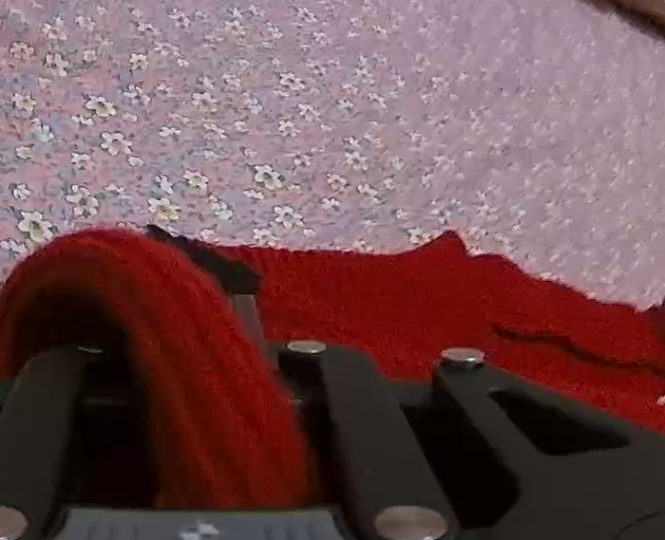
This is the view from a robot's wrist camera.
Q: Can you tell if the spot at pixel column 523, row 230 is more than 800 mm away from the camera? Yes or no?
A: No.
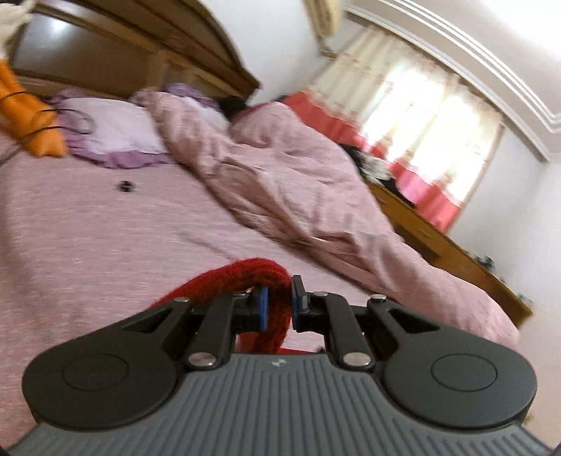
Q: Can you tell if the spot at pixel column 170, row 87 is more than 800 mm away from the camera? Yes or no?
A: Yes.
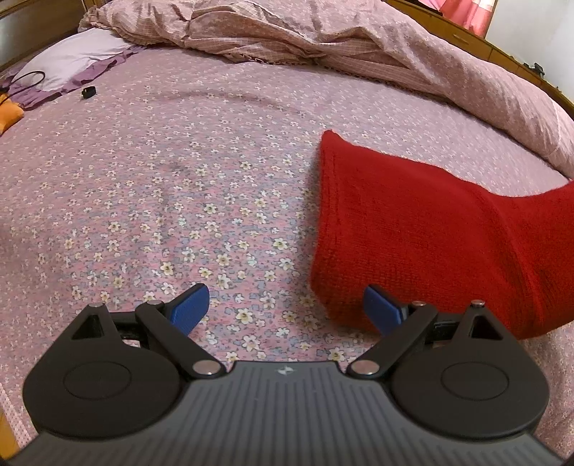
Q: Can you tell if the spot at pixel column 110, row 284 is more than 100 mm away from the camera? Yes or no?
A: Yes.
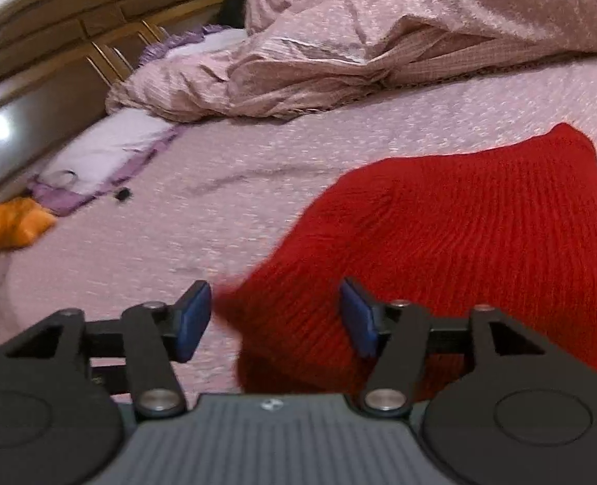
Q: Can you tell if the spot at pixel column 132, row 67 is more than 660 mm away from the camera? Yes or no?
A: Yes.
